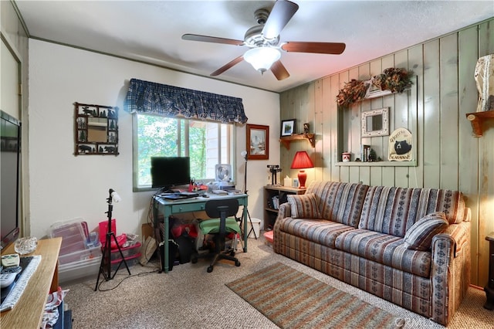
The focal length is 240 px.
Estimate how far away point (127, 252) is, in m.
2.793
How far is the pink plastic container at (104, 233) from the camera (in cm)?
281.1
